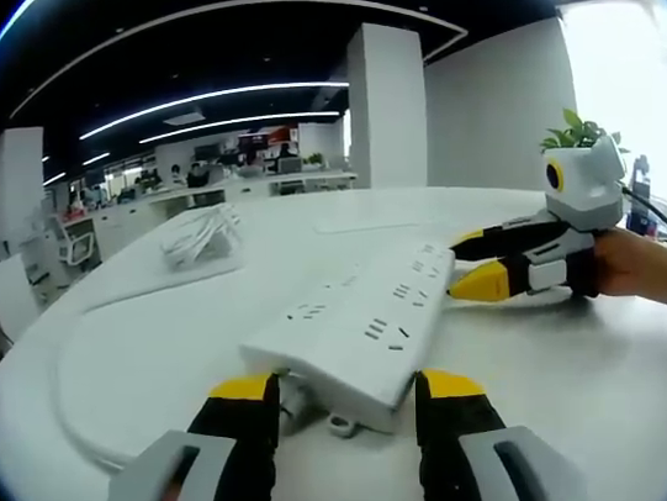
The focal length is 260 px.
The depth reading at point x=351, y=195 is 79.7 centimetres.
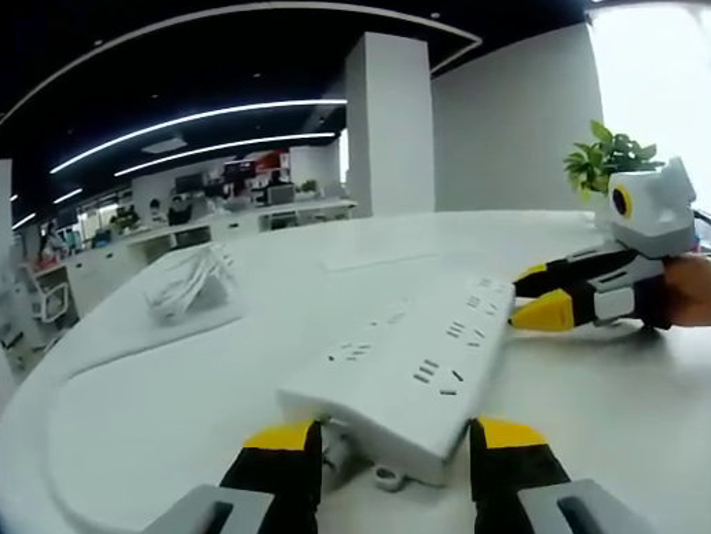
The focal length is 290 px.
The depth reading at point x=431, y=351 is 13.4 centimetres.
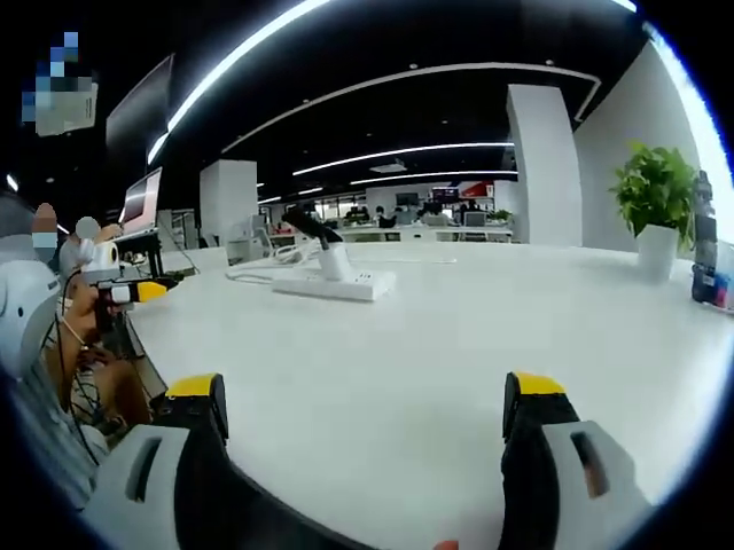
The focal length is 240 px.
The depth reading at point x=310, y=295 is 38.9 centimetres.
